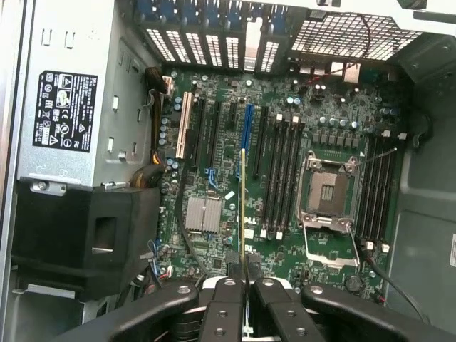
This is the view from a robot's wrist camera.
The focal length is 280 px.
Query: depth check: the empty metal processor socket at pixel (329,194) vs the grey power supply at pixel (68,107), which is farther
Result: the empty metal processor socket
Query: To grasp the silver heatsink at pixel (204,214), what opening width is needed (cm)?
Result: approximately 4.5 centimeters
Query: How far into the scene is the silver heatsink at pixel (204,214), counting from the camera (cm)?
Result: approximately 37.0 centimeters
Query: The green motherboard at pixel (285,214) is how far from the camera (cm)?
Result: approximately 36.9 centimeters
